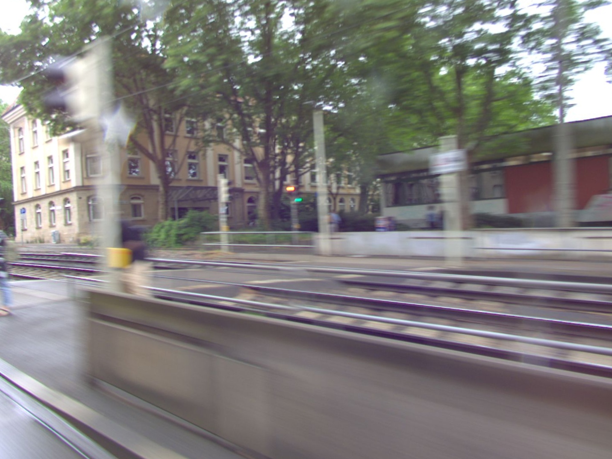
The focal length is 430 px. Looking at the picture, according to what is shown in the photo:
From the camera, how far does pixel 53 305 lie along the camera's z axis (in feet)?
31.6

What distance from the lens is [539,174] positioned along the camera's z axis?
76.6 feet

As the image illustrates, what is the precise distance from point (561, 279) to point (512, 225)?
13.1 metres

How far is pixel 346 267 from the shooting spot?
1423 cm

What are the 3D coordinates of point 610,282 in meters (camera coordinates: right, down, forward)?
(6.02, 1.02, 8.94)

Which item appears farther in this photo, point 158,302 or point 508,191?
point 508,191

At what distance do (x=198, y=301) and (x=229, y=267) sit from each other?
6719 mm

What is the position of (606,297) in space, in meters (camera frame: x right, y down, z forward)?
(5.40, 1.19, 8.13)

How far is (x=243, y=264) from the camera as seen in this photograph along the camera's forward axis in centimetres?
1675

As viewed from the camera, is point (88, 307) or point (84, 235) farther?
point (84, 235)

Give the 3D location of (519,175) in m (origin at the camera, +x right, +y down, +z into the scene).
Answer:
(11.50, -2.85, 23.96)

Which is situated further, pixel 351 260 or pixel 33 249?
pixel 33 249

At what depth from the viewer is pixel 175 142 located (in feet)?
133

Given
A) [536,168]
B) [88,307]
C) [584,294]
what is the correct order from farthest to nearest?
1. [536,168]
2. [88,307]
3. [584,294]

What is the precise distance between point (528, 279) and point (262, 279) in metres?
6.51

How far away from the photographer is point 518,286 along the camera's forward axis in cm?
946

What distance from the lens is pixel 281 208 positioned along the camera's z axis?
46.1m

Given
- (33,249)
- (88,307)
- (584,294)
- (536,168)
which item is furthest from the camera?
(33,249)

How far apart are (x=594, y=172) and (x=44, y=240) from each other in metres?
43.8

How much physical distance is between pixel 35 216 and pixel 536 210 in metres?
43.5

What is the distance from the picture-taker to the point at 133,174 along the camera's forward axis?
1564 inches

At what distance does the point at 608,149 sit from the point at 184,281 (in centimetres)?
2529

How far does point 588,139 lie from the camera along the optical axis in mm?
21523
